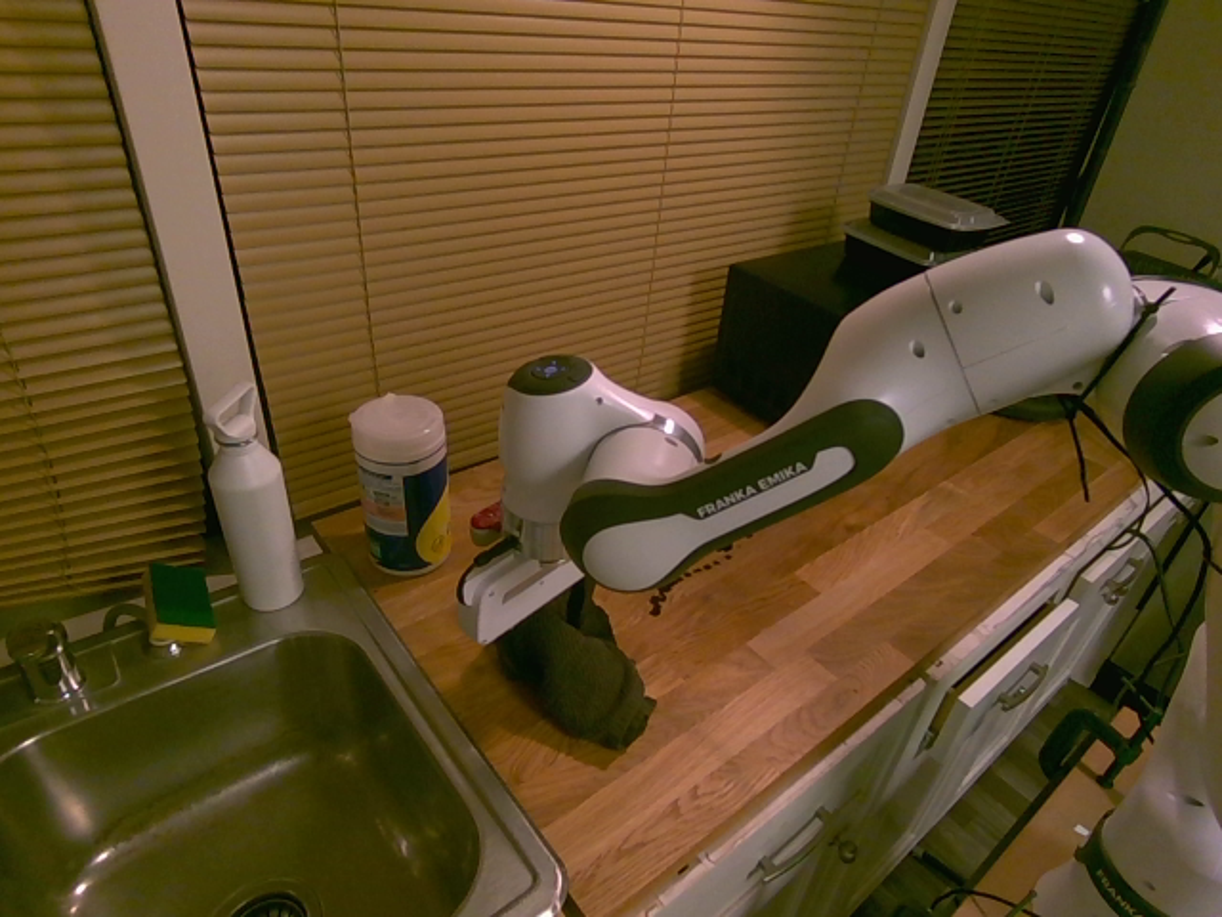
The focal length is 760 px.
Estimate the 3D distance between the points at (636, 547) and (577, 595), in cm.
28.9
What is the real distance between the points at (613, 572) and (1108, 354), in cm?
36.3
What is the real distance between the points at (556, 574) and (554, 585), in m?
0.014
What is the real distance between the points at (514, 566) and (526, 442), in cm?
13.2
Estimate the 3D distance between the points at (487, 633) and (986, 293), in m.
0.494
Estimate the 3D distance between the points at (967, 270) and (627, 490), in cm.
27.3
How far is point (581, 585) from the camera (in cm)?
80.9
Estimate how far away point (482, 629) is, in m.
0.696
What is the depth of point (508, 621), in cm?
72.2
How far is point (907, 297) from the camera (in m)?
0.521
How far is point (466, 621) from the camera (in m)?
0.703
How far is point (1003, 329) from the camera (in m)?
0.485
